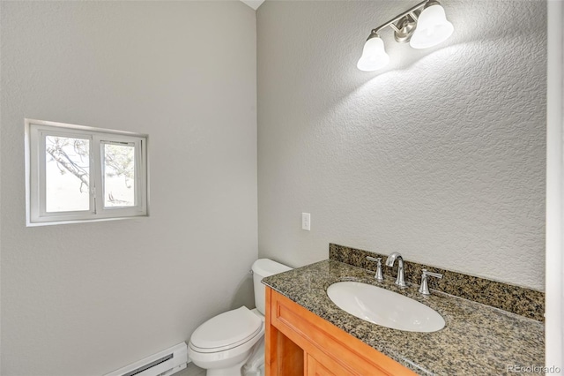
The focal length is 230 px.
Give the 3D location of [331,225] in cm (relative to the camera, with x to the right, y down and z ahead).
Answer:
(31, 23, 140)

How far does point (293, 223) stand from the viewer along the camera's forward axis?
1657mm

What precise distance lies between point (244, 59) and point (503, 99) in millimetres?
1774

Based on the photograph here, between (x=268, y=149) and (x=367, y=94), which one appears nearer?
(x=367, y=94)

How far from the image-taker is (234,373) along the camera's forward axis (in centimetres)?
142

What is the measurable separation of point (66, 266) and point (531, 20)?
2300mm

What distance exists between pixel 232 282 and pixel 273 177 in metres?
0.94

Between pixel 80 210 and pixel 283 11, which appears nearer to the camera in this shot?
pixel 80 210

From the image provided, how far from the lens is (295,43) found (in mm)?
1622

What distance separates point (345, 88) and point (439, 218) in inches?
33.1

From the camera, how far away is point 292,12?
164 cm

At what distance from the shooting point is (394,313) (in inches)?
38.4

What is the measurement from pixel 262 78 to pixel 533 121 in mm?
1715

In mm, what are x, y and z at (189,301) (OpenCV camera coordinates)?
(-682, 831, 1671)

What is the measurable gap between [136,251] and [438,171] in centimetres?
174

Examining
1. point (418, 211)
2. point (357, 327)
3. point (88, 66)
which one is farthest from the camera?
point (88, 66)

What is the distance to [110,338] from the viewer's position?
1.38m

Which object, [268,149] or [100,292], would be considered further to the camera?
[268,149]

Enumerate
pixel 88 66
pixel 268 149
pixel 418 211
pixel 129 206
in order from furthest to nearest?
pixel 268 149
pixel 129 206
pixel 88 66
pixel 418 211

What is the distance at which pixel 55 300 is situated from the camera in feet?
4.03

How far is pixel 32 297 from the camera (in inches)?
46.1

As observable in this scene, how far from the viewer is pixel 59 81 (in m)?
1.22

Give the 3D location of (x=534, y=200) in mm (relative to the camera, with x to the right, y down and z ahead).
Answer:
(840, 43, 758)
